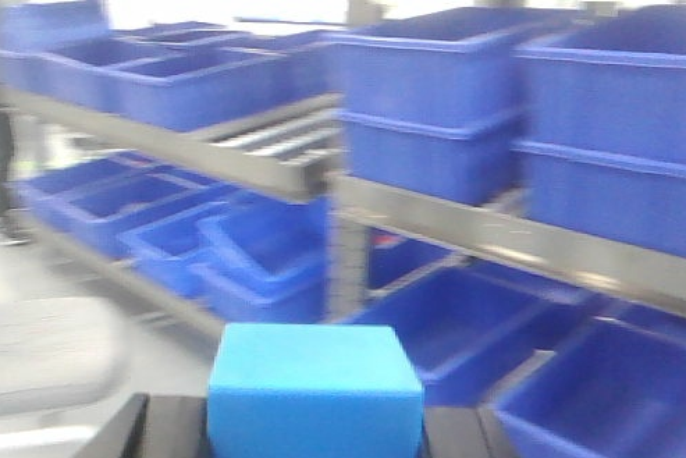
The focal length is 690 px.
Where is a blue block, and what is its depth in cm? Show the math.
Pixel: (316, 404)
Edges: (213, 449), (416, 449)
Apparent span = 416 - 213 = 203 px
Actual span ≈ 3.1 cm
Distance = focal length * actual span / apparent span = 690 * 3.1 / 203 = 10.5 cm
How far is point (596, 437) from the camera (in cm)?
147.2
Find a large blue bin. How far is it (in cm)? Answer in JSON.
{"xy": [440, 70], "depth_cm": 112.2}
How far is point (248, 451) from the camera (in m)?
0.104
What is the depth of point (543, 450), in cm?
129.0
